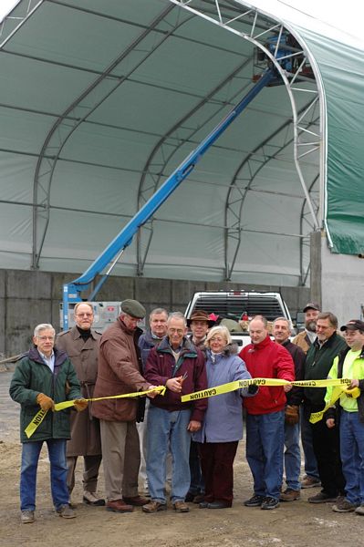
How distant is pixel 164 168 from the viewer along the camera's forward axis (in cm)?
2769

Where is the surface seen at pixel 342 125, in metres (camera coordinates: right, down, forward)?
(3.27, -3.02, 15.97)

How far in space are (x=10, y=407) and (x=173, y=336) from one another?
8538 mm

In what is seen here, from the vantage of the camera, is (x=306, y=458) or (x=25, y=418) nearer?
(x=25, y=418)

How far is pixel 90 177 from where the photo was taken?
87.4ft

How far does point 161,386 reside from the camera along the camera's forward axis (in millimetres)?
7008

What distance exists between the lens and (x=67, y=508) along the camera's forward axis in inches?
270

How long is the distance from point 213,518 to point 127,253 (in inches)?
843

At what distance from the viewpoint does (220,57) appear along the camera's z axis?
898 inches

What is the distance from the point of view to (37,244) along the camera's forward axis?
2591 centimetres

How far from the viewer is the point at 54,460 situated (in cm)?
679

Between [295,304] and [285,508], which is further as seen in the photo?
[295,304]

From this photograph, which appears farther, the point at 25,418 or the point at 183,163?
the point at 183,163

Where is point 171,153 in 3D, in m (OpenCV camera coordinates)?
(-0.35, -4.16, 27.20)

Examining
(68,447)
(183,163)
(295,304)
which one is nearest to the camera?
(68,447)

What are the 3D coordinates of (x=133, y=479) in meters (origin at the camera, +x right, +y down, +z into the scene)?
(-0.45, 1.92, 7.30)

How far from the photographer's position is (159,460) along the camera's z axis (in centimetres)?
713

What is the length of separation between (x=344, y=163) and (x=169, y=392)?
32.6ft

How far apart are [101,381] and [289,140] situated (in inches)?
885

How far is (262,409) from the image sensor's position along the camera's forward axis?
7.24 metres

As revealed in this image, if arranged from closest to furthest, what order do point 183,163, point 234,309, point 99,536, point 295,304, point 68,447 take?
point 99,536 → point 68,447 → point 234,309 → point 183,163 → point 295,304

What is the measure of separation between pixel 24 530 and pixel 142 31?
669 inches

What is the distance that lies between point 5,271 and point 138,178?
5.85 m
